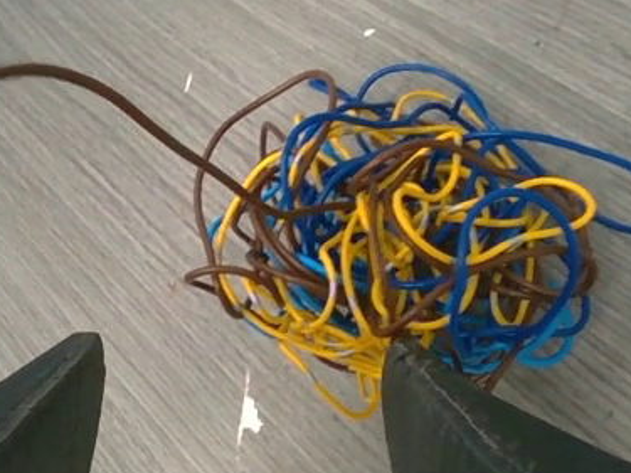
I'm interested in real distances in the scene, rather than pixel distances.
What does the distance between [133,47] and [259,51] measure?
58mm

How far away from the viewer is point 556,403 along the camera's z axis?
0.190m

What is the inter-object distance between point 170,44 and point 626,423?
0.197m

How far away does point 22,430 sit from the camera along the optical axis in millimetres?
92

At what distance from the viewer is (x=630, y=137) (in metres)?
0.197

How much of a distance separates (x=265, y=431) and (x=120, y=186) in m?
0.108

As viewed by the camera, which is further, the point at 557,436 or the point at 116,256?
the point at 116,256

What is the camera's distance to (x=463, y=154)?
0.554 feet

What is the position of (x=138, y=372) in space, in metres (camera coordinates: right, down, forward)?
(-0.062, 0.047, 0.247)

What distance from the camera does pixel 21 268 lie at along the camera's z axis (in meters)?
0.282

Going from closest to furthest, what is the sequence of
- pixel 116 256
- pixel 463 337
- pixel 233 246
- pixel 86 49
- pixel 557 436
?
pixel 557 436, pixel 463 337, pixel 233 246, pixel 116 256, pixel 86 49

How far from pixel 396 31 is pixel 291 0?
0.138 feet

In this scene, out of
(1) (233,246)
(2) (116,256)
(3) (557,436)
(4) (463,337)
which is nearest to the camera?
(3) (557,436)

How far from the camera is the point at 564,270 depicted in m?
0.195

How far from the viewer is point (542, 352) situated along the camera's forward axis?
193mm

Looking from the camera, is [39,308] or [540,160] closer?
[540,160]

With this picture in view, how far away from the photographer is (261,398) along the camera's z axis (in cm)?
22.5

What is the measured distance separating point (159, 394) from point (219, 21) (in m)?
0.135

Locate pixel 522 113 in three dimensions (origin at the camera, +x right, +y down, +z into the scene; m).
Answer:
(0.057, -0.034, 0.210)

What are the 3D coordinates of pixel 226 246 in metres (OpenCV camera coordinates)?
(-0.030, 0.003, 0.242)

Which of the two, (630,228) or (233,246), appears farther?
(233,246)

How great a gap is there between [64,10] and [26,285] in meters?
0.117

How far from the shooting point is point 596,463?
0.277 feet
